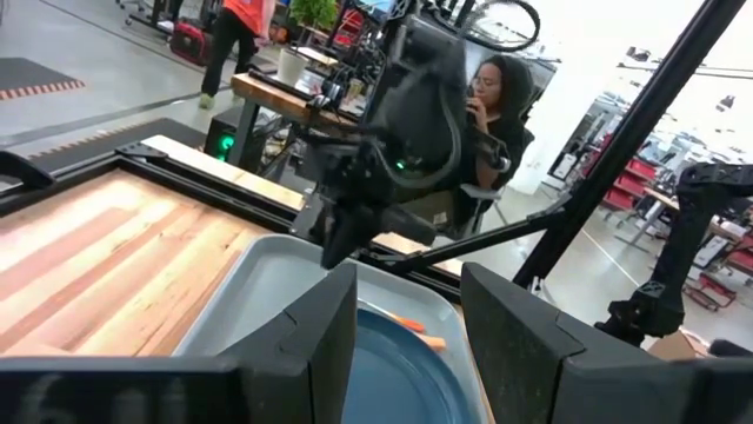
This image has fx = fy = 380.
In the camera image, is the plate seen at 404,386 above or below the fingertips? below
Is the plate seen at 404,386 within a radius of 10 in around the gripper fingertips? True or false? false
